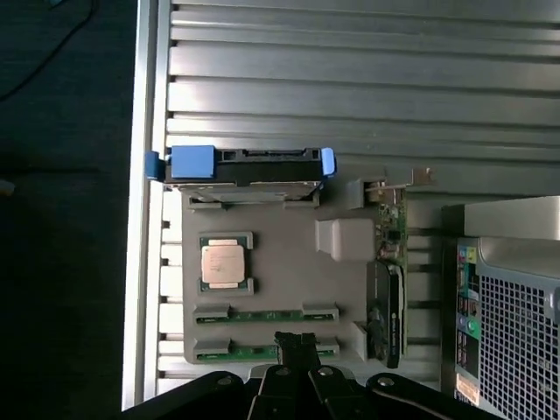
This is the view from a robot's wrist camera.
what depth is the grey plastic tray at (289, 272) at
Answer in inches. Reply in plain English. The camera is 14.2 inches from the grey plastic tray at (289, 272).
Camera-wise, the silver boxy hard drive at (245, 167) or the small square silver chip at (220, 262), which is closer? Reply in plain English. I'd say the silver boxy hard drive.
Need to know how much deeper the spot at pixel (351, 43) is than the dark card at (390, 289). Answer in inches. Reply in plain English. I'd say 3.6 inches.
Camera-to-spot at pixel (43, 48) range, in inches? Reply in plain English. Approximately 48.1 inches.
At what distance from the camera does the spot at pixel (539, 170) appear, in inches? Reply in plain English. Somewhere near 15.1 inches.
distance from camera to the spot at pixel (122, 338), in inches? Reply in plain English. About 46.7 inches from the camera.
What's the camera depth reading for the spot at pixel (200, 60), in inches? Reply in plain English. Maybe 14.8 inches.
